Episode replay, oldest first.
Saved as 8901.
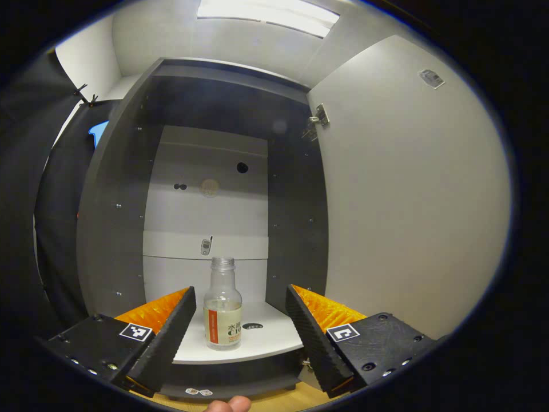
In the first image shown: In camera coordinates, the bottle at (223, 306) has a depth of 0.22 m.
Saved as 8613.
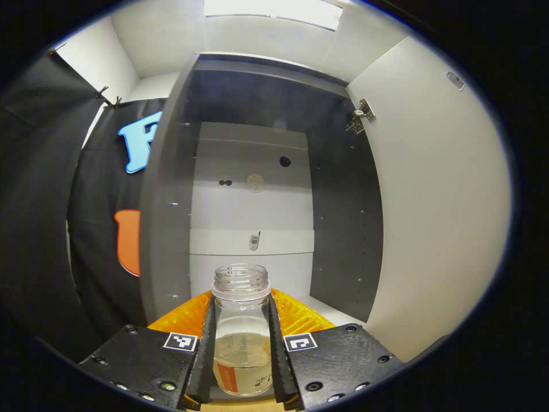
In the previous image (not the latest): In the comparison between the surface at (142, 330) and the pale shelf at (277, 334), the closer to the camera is the surface at (142, 330).
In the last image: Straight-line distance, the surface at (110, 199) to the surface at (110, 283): 0.40 m.
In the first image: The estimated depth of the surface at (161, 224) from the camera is 0.38 m.
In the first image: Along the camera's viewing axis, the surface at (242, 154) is 0.52 m out.
